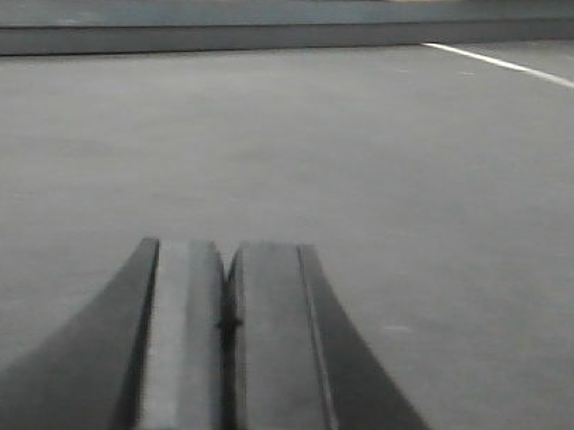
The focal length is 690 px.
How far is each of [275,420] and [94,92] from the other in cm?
78.2

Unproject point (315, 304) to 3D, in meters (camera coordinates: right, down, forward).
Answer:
(0.004, 0.013, 0.104)

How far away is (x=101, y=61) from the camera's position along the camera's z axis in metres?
0.96

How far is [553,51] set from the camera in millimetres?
1278

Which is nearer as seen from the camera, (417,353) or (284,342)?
(284,342)

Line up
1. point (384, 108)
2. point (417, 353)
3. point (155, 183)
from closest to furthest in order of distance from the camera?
point (417, 353)
point (155, 183)
point (384, 108)

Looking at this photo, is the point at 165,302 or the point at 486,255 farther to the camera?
the point at 486,255

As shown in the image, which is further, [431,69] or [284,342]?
[431,69]

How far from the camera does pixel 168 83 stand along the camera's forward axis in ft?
2.87

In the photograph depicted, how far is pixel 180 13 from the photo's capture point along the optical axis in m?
1.05

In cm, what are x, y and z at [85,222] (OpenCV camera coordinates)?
(-14.3, 0.6, 48.4)

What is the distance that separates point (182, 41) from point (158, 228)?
0.63 m

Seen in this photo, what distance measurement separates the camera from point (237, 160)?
25.09 inches

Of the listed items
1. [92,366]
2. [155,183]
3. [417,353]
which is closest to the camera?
[92,366]

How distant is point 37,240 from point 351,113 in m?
0.46

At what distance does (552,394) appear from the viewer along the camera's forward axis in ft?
1.21

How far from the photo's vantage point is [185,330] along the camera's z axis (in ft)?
0.31

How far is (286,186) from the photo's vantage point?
1.936 feet

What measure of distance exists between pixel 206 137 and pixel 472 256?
0.981ft

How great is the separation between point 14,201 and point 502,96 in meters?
0.67

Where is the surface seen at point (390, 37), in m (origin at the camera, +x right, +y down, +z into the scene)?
(0.183, -0.315, 1.222)

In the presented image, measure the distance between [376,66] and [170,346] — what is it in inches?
39.87

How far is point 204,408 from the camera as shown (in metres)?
0.08
